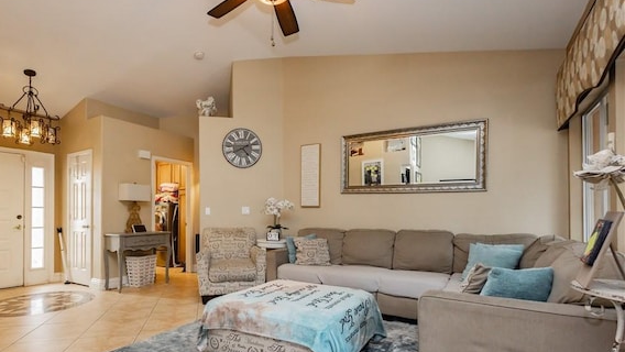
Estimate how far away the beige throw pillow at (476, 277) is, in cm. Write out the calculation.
Edges: (483, 264), (467, 293)
Actual size ≈ 20.5 cm
Size in the image = √((483 - 467)² + (293 - 264)²) = 33 px
Focal length ≈ 330 px
Depth = focal length × actual size / size in the image = 330 × 20.5 / 33 = 205.0 cm
